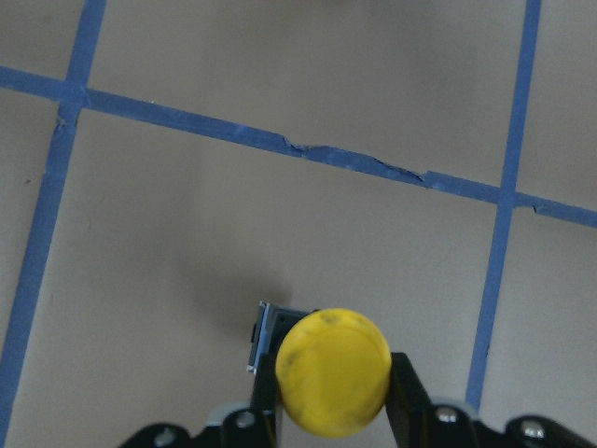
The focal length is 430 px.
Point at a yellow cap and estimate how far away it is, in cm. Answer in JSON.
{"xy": [334, 359], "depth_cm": 14.0}
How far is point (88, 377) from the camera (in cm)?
20.9
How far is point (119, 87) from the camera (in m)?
0.215
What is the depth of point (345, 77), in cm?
23.8
